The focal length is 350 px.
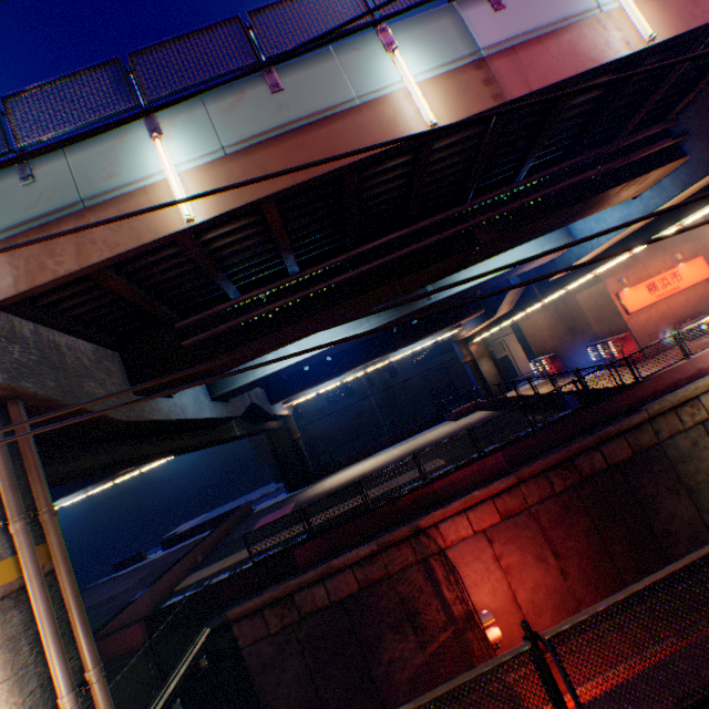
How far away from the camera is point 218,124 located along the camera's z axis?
6926 mm

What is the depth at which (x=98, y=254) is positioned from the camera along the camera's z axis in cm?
651

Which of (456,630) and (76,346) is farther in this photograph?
(456,630)

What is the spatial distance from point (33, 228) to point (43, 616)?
651cm

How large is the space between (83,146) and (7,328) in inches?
146

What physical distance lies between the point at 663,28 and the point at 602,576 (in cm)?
1679

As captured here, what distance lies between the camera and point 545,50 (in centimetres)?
735

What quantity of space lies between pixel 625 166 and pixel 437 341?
37.9m

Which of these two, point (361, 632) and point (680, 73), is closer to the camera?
point (680, 73)

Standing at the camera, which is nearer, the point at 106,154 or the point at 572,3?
the point at 106,154

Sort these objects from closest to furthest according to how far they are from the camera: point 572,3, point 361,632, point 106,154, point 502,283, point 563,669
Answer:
1. point 563,669
2. point 106,154
3. point 572,3
4. point 361,632
5. point 502,283

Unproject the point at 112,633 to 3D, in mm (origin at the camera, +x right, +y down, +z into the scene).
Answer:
(-9069, 10438, 13281)

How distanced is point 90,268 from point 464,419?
30.0 m

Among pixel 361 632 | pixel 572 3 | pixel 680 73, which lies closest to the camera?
pixel 572 3

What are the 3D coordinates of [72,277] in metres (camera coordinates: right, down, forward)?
(-5.22, -1.43, 6.56)

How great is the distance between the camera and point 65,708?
5.14 m

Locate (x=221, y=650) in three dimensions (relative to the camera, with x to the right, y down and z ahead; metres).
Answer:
(-4.87, 10.81, 12.94)

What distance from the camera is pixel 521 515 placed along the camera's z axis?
13.9 metres

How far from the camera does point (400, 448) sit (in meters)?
31.8

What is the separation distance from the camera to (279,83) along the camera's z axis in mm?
7055

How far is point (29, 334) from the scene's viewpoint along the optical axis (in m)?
6.89

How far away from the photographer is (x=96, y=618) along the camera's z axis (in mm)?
20250

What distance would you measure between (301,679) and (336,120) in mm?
17500
